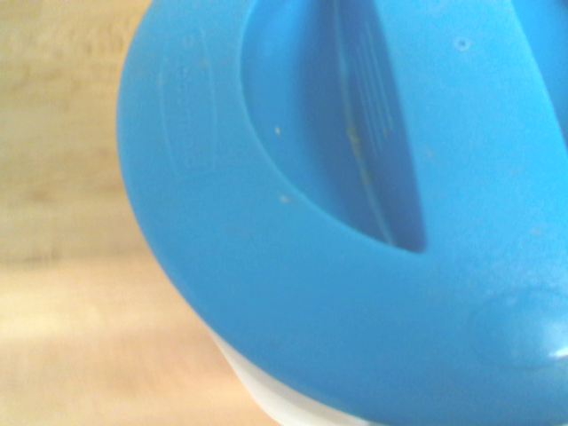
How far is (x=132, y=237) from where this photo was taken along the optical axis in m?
0.444

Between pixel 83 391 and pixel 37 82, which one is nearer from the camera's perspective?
pixel 83 391

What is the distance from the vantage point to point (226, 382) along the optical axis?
0.395 m

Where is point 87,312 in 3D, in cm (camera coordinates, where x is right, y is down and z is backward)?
(-15.4, 8.2, -42.3)

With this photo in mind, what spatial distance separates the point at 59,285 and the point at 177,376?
12.3 centimetres

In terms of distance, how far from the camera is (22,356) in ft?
1.353

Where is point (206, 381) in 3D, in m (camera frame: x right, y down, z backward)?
(-0.058, 0.127, -0.397)

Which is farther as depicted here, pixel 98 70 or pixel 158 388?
pixel 98 70

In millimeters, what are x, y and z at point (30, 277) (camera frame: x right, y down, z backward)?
(-205, 56, -437)

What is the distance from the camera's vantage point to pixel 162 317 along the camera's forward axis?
417mm

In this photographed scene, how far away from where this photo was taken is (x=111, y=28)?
530mm

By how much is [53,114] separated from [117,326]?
0.691 feet

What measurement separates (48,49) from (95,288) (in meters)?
0.251

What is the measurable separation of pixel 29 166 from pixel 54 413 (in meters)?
0.211

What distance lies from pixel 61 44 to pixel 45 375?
1.018ft

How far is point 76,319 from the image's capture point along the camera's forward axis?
421 mm

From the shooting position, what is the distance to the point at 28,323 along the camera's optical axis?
0.423 m

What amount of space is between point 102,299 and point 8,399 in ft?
0.316

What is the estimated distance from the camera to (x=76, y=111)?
49.6cm

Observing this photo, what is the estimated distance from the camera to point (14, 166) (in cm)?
48.0
